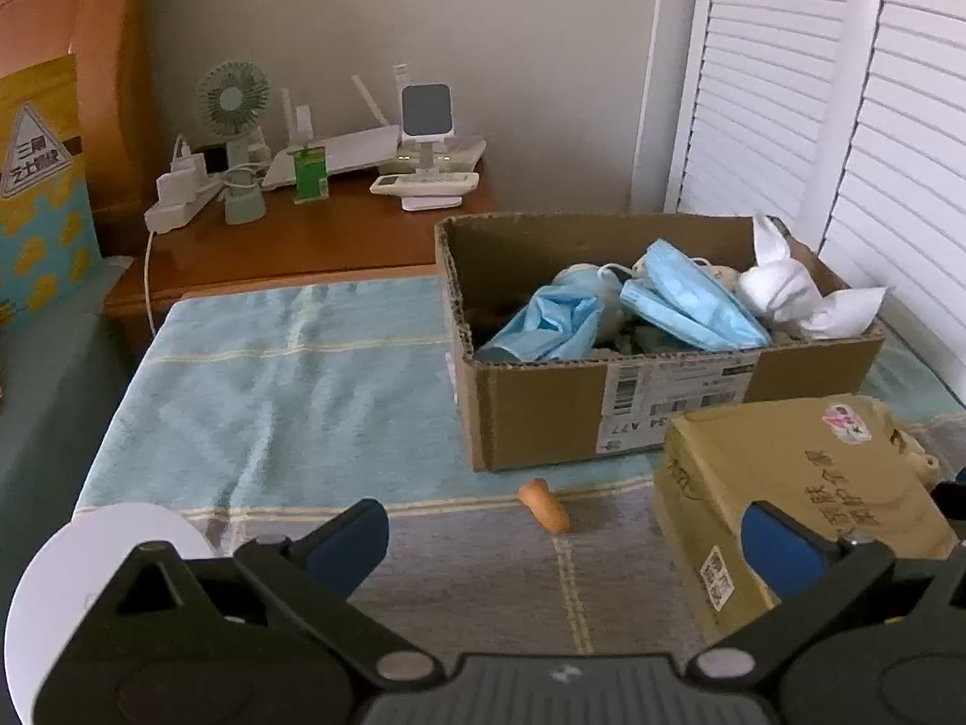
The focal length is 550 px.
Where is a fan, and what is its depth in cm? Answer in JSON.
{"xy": [232, 91], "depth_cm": 51.2}
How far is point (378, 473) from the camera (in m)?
0.25
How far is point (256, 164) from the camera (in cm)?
58.5
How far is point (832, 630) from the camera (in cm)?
6.7
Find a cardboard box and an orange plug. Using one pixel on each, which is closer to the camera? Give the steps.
Cardboard box: at (825, 460), depth ≈ 19.2 cm
Orange plug: at (536, 493), depth ≈ 23.7 cm
Comparison: 19.2 < 23.7
Answer: cardboard box
